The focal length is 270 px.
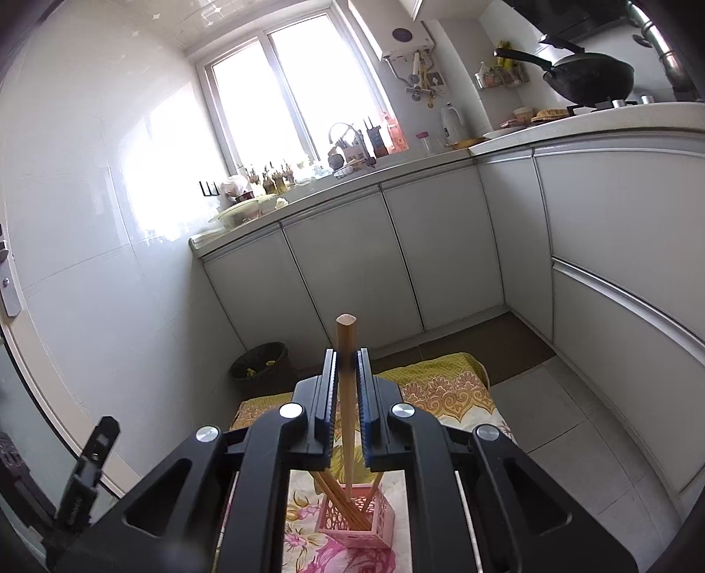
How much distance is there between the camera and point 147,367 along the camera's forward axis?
0.614 m

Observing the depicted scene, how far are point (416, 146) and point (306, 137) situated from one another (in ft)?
2.193

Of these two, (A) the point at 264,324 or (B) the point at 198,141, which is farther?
(B) the point at 198,141

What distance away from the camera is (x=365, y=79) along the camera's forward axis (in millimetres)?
1327

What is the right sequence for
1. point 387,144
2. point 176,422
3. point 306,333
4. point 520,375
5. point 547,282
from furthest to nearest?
point 387,144 → point 306,333 → point 520,375 → point 547,282 → point 176,422

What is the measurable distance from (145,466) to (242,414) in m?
0.333

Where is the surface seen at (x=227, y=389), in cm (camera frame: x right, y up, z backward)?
(-47.7, -39.1, -95.6)

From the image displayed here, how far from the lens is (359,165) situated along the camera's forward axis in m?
1.318

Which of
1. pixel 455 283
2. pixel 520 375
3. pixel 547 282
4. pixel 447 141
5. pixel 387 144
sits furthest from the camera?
pixel 387 144

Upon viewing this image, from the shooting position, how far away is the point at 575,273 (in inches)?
21.09

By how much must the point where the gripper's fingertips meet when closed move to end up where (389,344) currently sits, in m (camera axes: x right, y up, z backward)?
(0.184, -0.195, -1.050)

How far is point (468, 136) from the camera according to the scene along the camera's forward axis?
124.5 cm

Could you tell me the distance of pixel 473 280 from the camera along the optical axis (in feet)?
3.515

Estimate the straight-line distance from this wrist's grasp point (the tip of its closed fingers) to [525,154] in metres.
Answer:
0.789

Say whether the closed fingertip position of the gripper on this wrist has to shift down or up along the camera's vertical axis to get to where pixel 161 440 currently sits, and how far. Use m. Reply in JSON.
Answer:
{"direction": "down", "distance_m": 0.383}

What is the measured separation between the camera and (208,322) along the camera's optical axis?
3.287 feet

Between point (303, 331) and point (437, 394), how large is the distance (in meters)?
0.754

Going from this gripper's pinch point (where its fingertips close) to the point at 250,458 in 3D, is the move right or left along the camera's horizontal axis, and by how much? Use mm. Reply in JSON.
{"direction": "left", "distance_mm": 27}

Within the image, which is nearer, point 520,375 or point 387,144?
point 520,375

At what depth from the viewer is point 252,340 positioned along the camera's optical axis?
1186 millimetres

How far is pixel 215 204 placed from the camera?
1.308m

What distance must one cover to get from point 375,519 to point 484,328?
1.078 metres

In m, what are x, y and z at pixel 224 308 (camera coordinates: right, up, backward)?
(-0.552, -0.075, -1.135)

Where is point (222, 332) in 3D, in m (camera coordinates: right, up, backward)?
(-0.537, -0.174, -1.073)

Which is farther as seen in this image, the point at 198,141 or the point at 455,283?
the point at 198,141

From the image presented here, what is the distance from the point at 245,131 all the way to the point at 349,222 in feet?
3.799

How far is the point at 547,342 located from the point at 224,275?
1344 mm
